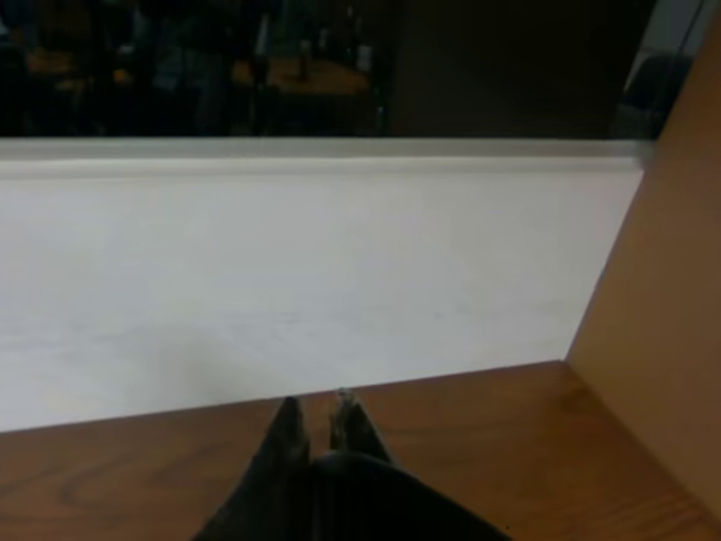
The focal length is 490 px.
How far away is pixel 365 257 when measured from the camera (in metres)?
0.654

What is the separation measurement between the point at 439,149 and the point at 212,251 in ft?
1.035

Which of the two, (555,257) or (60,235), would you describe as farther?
(555,257)

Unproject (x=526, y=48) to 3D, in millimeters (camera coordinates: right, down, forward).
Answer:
(245, -329, 748)

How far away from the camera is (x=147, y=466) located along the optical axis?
1.946 ft

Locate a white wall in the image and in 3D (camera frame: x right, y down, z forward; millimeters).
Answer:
[211, 256], at (-181, -17, 575)

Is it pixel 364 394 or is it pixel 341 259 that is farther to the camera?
pixel 364 394

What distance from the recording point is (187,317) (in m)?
0.607

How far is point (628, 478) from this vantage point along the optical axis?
28.06 inches

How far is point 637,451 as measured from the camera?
757 millimetres

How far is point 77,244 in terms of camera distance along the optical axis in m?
0.511

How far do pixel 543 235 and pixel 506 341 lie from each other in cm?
20.0

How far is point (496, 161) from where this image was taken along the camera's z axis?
0.647 metres

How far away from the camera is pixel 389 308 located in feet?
2.347

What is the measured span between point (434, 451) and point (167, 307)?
41.5cm

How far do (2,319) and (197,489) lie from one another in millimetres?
307

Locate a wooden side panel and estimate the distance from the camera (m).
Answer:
(720, 226), 0.637 m

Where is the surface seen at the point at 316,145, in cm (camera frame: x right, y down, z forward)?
(-5.5, -15.2, 59.0)

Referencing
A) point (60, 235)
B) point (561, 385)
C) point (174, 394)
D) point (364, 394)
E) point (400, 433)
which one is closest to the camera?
point (60, 235)
